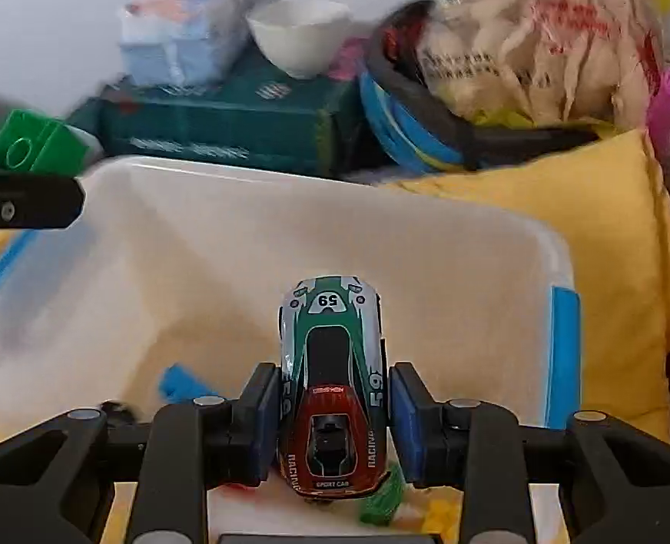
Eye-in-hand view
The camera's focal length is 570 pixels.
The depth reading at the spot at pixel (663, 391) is 329 millimetres.
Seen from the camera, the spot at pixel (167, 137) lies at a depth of 547 millimetres.
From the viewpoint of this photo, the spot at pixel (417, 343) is 350 millimetres away.
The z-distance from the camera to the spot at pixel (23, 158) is 177 millimetres.
